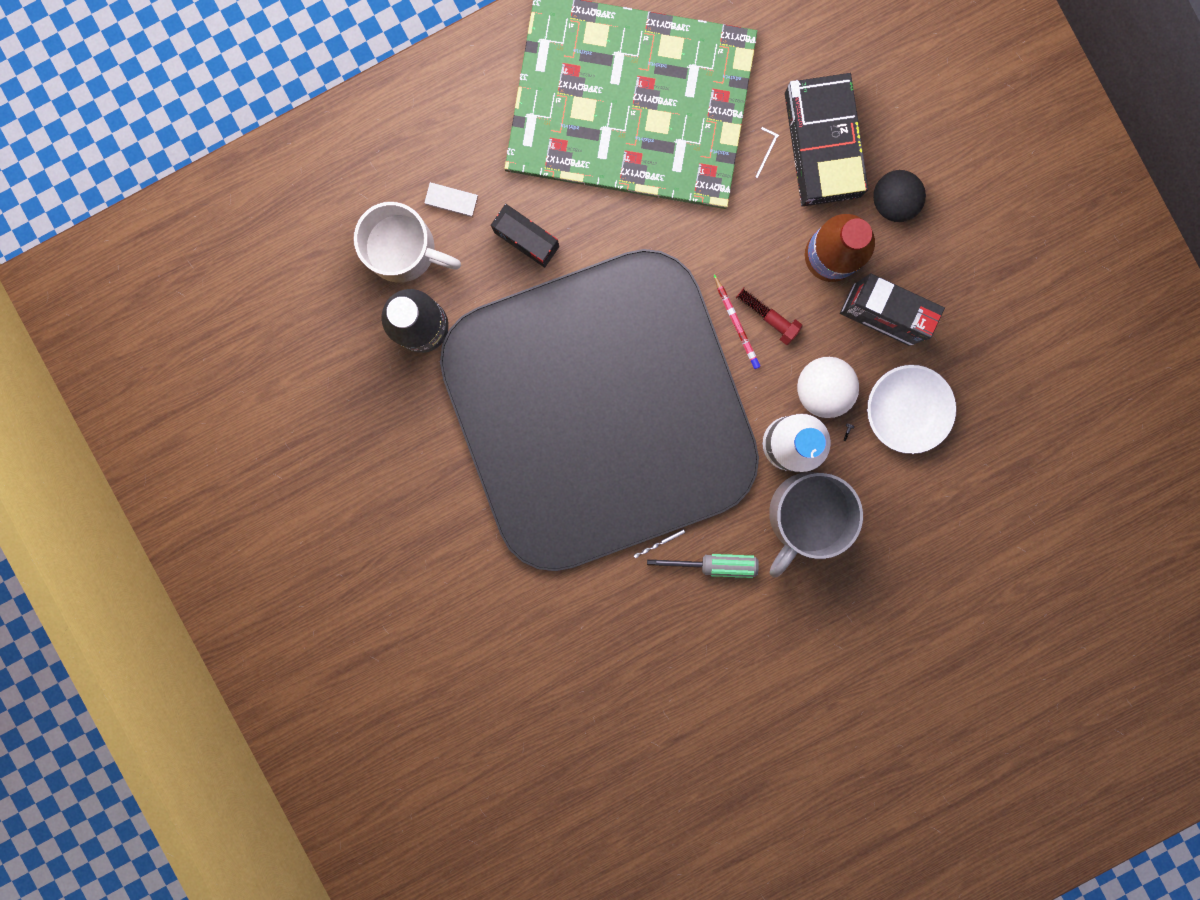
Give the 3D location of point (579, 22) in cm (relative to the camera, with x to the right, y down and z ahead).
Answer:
(-2.2, -46.7, 232.0)

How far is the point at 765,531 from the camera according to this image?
234.5 centimetres

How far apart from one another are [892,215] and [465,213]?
18.32 inches

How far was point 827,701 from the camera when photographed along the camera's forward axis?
2345mm

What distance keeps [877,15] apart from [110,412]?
953mm

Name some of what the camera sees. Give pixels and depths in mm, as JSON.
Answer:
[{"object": "screwdriver", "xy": [718, 565], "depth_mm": 2322}]

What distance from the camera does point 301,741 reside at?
2.34 meters

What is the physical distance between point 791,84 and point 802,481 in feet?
1.42

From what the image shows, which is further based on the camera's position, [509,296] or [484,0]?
[484,0]

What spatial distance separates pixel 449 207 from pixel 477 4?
0.71m

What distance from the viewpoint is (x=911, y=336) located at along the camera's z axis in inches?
88.47

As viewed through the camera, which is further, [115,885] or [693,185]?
[115,885]

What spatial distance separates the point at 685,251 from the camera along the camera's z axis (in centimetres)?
234.5

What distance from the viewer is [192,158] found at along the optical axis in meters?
2.95

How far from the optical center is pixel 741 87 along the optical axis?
232.0cm

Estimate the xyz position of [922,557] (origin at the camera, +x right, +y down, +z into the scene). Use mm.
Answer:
(356, 119, 2345)

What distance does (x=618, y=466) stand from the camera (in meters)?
2.34

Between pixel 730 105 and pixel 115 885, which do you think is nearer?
pixel 730 105
